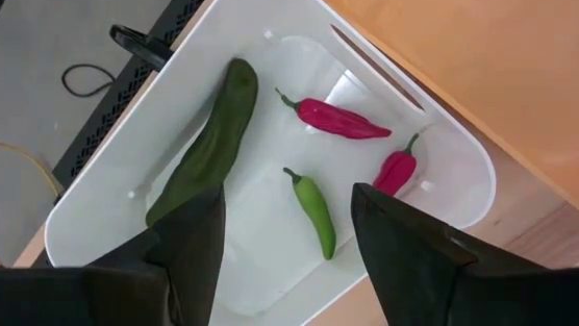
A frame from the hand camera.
Would moving the gripper ahead by 200 mm leave its fingertips short of the green cucumber at (212, 144)? Write 1 for yes and 0 for no.

0

The gripper stays where it is. In which sideways direction in the picture should the green cucumber at (212, 144) be moved to line up with it?

Right

Which sideways direction, as seen in the image, moves the gripper away from the green chilli at (316, 210)?

Left

As seen in the frame, should the green cucumber at (212, 144) be carried up or down to reach the green chilli at (316, 210)?

Down

